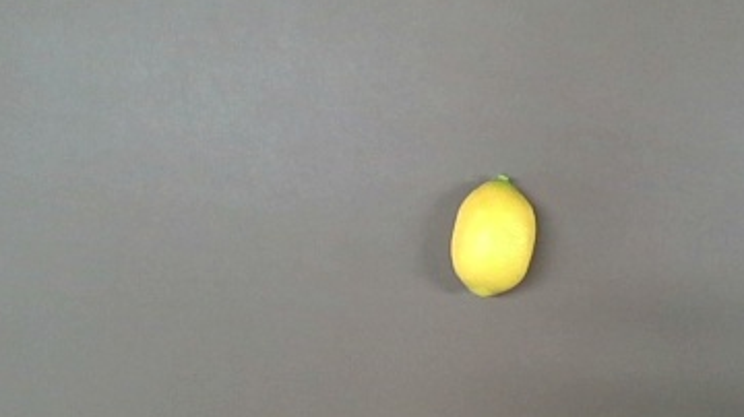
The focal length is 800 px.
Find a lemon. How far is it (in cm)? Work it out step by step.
Pixel: (494, 236)
Edge pixels: (482, 297), (506, 177)
Apparent size = √((506 - 482)² + (297 - 177)²) = 122 px
Physical size ≈ 9.3 cm
Distance from the camera = focal length × physical size / apparent size = 800 × 9.3 / 122 = 61.0 cm
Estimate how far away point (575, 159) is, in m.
0.646
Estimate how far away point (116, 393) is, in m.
0.653
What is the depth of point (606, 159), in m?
0.646
